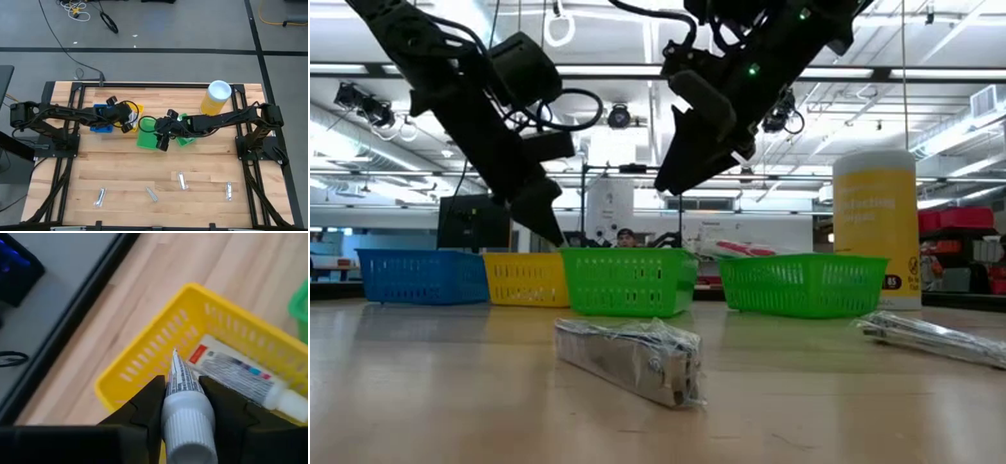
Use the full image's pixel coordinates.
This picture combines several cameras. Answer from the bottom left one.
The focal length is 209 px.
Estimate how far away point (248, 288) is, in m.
0.205
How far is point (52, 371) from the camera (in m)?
0.261
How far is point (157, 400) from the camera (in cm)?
8.0
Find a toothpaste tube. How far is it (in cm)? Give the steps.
Pixel: (183, 401)
Opposite edges: (162, 408), (211, 405)
Size in the image = √((211 − 162)² + (408 − 405)²) = 49 px
True size ≈ 1.9 cm
Depth = focal length × true size ÷ size in the image = 209 × 1.9 ÷ 49 = 8.1 cm
